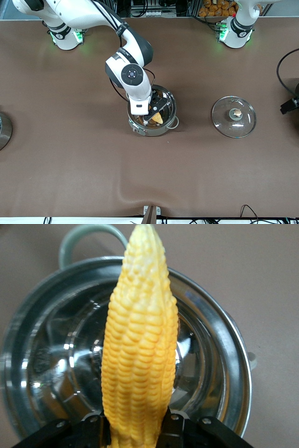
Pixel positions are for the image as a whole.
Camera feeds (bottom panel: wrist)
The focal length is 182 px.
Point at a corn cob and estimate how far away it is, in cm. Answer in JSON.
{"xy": [140, 340], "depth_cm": 9.8}
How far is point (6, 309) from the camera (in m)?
0.329
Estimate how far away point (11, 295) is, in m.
0.325
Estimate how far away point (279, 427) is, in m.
0.282
